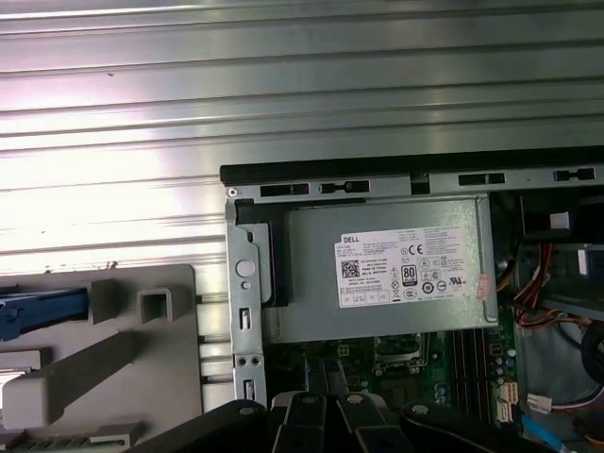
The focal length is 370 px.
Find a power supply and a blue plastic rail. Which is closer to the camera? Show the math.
Power supply: pixel (387, 269), depth ≈ 21.7 cm
Blue plastic rail: pixel (42, 309), depth ≈ 26.9 cm
Comparison: 21.7 < 26.9
Closer to the camera: power supply
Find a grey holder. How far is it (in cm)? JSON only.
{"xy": [142, 360], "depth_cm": 36.1}
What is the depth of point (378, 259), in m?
0.22
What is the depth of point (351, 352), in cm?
35.2
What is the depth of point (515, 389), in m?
0.35
